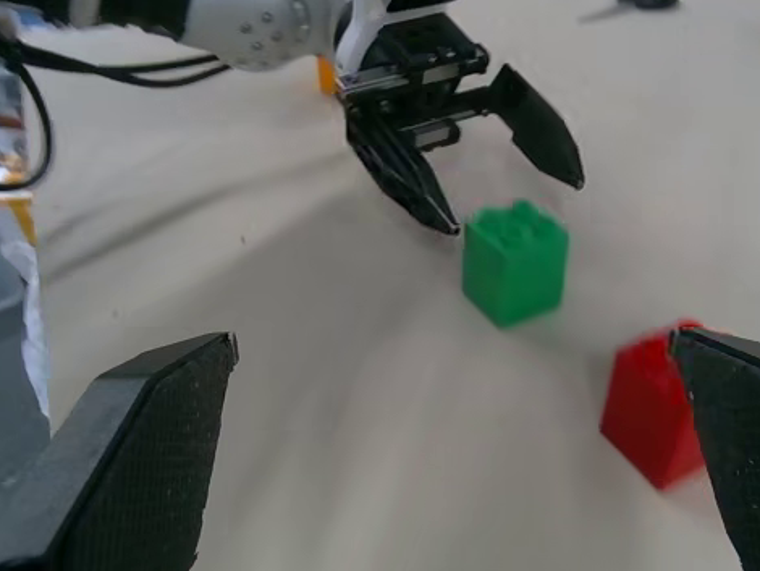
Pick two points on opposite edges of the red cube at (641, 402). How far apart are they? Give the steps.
Physical span ≈ 4.6 cm
Edges: (626, 345), (664, 490)
Span in pixels = √((664 − 626)² + (490 − 345)²) = 150 px
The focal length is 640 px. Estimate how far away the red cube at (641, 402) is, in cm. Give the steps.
Depth = focal length × physical span ÷ span in pixels = 640 × 4.6 ÷ 150 = 19.6 cm
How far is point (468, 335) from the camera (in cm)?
25.5
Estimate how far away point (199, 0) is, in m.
0.294
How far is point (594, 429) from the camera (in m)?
0.214
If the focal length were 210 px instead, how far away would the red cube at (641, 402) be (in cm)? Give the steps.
Depth = focal length × physical span ÷ span in pixels = 210 × 4.6 ÷ 150 = 6.4 cm
